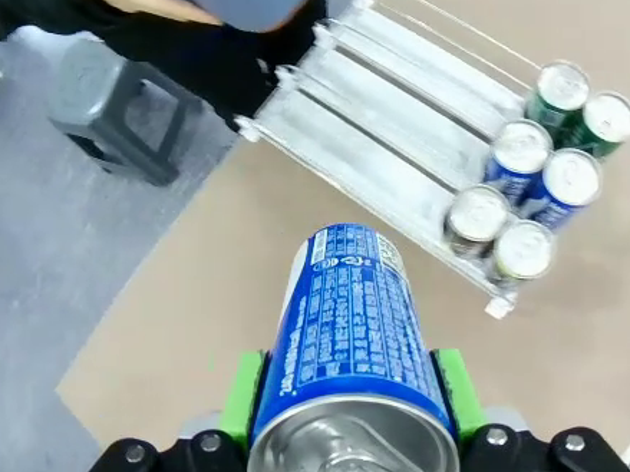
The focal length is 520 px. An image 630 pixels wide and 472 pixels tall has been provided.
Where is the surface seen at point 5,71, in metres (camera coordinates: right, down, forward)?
(-1.410, -0.718, 1.951)

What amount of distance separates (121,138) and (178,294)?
913 mm

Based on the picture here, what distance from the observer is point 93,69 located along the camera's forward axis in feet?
4.265

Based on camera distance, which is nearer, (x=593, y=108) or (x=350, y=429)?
(x=350, y=429)

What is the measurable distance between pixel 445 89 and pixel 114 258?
1.363m

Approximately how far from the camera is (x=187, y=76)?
2.721 ft

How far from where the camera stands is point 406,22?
24.36 inches

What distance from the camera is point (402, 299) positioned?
154 mm

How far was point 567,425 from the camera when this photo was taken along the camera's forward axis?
1.619 ft

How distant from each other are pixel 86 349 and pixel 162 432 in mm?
151

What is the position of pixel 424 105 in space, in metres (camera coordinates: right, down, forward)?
(0.128, -0.155, 0.589)

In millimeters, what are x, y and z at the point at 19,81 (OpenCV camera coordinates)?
(-1290, -648, 1910)

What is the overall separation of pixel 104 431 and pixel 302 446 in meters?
0.602

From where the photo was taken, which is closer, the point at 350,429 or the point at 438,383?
the point at 350,429

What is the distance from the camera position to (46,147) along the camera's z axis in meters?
1.796

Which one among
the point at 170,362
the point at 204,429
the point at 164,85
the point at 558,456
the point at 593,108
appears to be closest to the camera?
the point at 558,456

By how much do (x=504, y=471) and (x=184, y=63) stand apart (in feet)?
2.593

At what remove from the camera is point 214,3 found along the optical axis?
12.80 inches

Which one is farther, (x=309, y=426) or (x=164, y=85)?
(x=164, y=85)

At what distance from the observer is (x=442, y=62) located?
1.945 feet

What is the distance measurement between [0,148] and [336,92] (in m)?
1.833

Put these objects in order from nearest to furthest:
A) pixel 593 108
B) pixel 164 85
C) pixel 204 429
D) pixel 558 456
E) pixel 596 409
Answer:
1. pixel 558 456
2. pixel 204 429
3. pixel 593 108
4. pixel 596 409
5. pixel 164 85

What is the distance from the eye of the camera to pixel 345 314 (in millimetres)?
133
